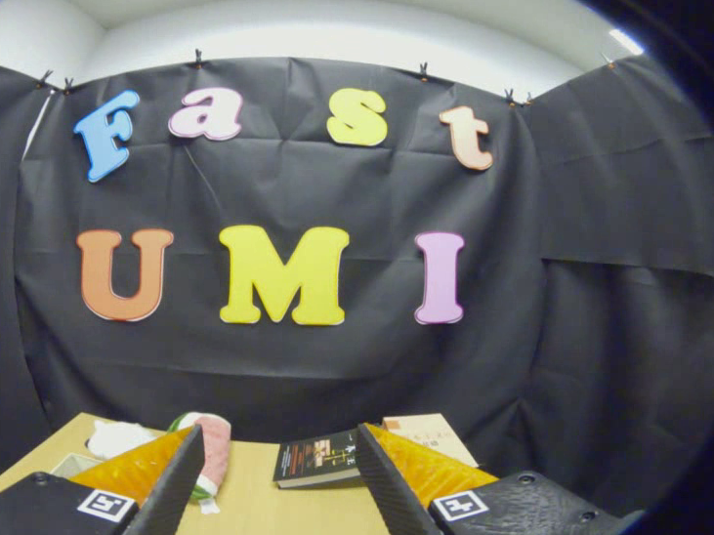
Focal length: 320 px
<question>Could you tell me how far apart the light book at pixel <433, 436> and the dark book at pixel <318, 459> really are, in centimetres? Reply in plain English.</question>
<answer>Measured point to point, the light book at pixel <433, 436> and the dark book at pixel <318, 459> are 26.5 cm apart.</answer>
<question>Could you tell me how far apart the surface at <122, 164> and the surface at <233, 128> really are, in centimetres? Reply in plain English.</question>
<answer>Measured point to point, the surface at <122, 164> and the surface at <233, 128> are 39.4 cm apart.</answer>
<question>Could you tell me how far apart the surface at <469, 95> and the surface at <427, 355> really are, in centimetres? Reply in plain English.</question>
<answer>Measured point to point, the surface at <469, 95> and the surface at <427, 355> are 113.5 cm apart.</answer>
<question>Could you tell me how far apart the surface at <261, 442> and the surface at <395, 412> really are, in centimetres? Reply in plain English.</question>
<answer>Measured point to point, the surface at <261, 442> and the surface at <395, 412> are 43.6 cm apart.</answer>
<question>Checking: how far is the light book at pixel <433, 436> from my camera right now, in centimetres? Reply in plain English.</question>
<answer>The light book at pixel <433, 436> sits 60.1 cm from the camera.</answer>
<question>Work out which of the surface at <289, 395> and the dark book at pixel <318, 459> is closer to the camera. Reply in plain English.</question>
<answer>In the depth comparison of the surface at <289, 395> and the dark book at pixel <318, 459>, the closer one is the dark book at pixel <318, 459>.</answer>
